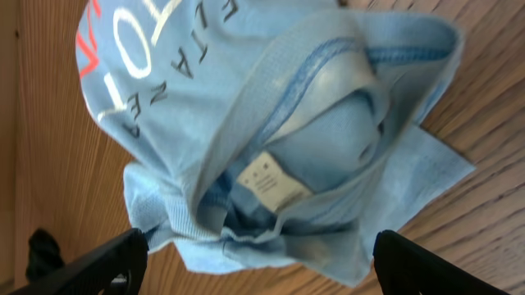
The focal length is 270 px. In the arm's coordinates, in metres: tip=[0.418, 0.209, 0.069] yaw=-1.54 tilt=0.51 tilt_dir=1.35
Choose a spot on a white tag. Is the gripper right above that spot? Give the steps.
White tag: pixel (289, 189)
Going straight down, the gripper lands at: (299, 197)
Error right in the image ≈ -0.005 m
Error up in the image ≈ 0.004 m
Image right, in the arm's axes = (cos(yaw), sin(yaw)) = (cos(-1.54), sin(-1.54)) = (0.031, -1.000)
Image up, in the arm's axes = (-sin(yaw), cos(yaw)) = (1.000, 0.031)
Move = error right × image right + error up × image up = -0.005 × (0.031, -1.000) + 0.004 × (1.000, 0.031) = (0.004, 0.005) m
New position = tip + move = (0.418, 0.209) + (0.004, 0.005) = (0.422, 0.214) m
Distance to move = √(0.004² + 0.005²) = 0.006 m
Lined up (within 0.02 m)? 0.006 < 0.02, so yes
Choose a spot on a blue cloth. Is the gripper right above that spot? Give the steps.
Blue cloth: pixel (225, 80)
Going straight down, the gripper lands at: (299, 197)
Error right in the image ≈ -0.036 m
Error up in the image ≈ 0.054 m
Image right, in the arm's axes = (cos(yaw), sin(yaw)) = (cos(-1.54), sin(-1.54)) = (0.031, -1.000)
Image up, in the arm's axes = (-sin(yaw), cos(yaw)) = (1.000, 0.031)
Move = error right × image right + error up × image up = -0.036 × (0.031, -1.000) + 0.054 × (1.000, 0.031) = (0.053, 0.038) m
New position = tip + move = (0.418, 0.209) + (0.053, 0.038) = (0.471, 0.247) m
Distance to move = √(0.053² + 0.038²) = 0.065 m
Lined up (within 0.02 m)? 0.065 ≥ 0.02, so no
